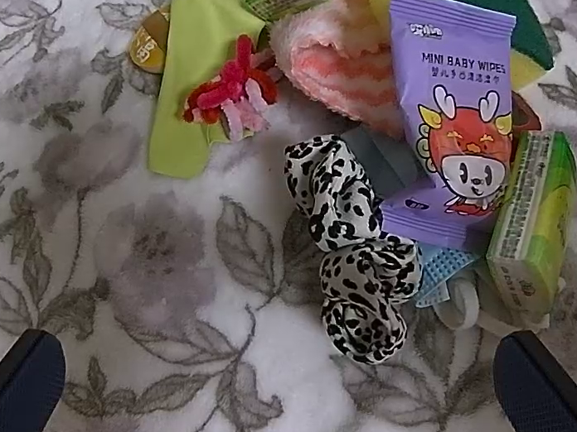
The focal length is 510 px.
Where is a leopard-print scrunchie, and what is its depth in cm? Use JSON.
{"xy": [353, 250], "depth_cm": 17.9}
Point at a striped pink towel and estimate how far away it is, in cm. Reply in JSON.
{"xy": [336, 51], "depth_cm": 21.4}
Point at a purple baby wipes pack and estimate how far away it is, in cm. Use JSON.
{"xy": [453, 109], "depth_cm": 18.2}
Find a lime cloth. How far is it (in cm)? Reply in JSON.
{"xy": [196, 51], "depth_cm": 26.8}
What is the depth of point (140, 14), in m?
0.32
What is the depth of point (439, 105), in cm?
18.1
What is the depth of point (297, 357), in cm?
21.3
